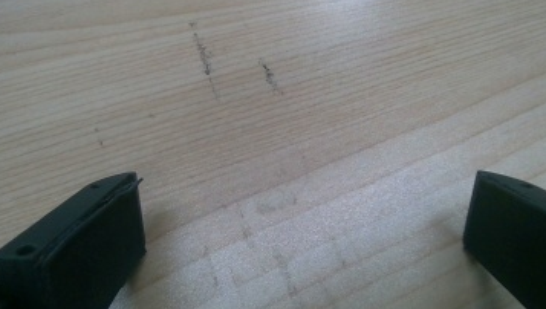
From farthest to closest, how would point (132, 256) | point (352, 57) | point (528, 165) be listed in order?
point (352, 57) → point (528, 165) → point (132, 256)

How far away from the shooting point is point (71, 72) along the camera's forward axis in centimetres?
12.7

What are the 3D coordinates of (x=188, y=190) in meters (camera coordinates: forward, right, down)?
(0.104, -0.027, 0.011)

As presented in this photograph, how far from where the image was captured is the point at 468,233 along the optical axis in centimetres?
9.3

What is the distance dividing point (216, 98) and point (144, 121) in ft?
0.09

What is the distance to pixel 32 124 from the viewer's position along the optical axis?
0.380ft

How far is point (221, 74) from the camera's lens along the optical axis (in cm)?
12.6

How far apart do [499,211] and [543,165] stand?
5.1 centimetres

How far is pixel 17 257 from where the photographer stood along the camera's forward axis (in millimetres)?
51

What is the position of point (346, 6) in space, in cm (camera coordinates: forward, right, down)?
(14.3, 3.1, -6.3)

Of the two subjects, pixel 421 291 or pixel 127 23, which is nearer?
pixel 421 291

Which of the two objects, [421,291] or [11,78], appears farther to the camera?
[11,78]

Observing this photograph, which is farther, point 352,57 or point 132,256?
point 352,57

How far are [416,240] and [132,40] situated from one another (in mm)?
128

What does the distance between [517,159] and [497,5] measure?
75 millimetres

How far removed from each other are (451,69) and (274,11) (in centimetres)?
7.4

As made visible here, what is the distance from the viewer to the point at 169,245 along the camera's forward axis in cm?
9.6

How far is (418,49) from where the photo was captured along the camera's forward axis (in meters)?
0.13

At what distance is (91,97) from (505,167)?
0.14m

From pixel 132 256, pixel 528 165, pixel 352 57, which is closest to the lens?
pixel 132 256

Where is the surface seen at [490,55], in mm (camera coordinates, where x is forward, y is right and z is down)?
(131, 84, -38)

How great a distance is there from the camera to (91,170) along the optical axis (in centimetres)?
10.7

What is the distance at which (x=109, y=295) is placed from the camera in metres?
0.07
